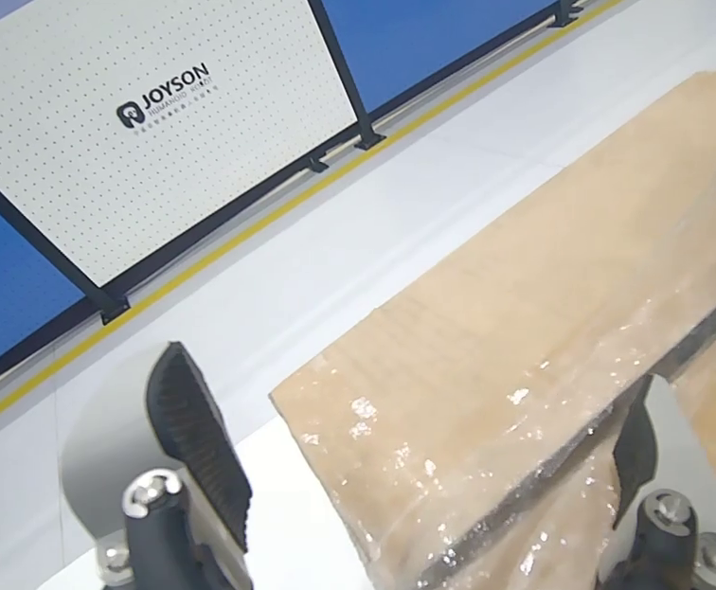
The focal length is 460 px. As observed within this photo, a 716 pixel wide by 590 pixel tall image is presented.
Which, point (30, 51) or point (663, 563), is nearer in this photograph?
point (663, 563)

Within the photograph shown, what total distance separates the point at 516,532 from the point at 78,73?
2.229 metres

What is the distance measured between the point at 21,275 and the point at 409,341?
7.521ft

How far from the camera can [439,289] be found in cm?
20.2

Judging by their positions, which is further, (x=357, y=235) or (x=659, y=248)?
(x=357, y=235)

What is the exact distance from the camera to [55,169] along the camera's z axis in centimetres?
192.4

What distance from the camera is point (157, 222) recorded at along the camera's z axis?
2.185 metres

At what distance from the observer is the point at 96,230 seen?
6.811 ft

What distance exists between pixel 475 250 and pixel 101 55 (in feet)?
6.954

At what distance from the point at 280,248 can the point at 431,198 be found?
681 millimetres

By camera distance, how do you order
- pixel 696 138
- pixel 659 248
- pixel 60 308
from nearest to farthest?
1. pixel 659 248
2. pixel 696 138
3. pixel 60 308

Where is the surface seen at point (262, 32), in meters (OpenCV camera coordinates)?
(-0.401, -1.108, 2.105)

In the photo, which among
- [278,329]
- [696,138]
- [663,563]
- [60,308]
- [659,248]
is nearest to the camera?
[663,563]

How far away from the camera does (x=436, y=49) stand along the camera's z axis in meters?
2.498

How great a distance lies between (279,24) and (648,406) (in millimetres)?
2385

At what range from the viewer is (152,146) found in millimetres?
2067

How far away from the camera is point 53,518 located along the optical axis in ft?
4.562

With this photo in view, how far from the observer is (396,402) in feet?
0.530

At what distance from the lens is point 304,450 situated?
16.3cm

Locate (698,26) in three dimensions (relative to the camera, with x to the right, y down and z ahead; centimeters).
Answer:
(161.1, -130.7, 206.6)

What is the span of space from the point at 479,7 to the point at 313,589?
2881mm

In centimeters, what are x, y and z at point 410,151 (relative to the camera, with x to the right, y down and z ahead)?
(25.3, -67.7, 224.0)

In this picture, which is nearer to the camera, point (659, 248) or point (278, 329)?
point (659, 248)
